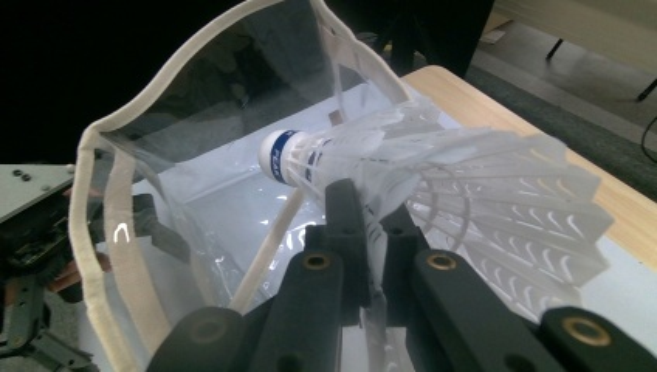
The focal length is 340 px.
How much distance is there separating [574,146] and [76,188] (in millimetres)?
1570

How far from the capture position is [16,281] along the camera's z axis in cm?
22.7

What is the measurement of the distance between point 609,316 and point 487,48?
1.781 metres

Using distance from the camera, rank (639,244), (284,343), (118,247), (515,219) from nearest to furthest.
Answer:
(284,343), (515,219), (118,247), (639,244)

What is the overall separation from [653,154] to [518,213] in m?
1.567

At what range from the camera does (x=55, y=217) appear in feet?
0.773

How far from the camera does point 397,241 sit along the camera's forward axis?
0.248 ft

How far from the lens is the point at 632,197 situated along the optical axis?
0.392 meters

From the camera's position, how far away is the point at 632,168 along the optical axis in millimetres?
1211

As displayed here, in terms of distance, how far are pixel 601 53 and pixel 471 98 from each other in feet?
3.698

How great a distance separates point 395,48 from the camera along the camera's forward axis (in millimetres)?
1528

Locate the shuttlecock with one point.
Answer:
(433, 179)

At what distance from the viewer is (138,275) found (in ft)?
0.794

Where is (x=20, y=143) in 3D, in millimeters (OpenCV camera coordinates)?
(-761, -104, 828)

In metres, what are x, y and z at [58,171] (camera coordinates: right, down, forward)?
(-0.182, -0.009, 0.225)

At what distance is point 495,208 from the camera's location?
0.150 m

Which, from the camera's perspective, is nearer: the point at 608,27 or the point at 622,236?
the point at 622,236

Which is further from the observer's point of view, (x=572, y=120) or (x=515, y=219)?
(x=572, y=120)
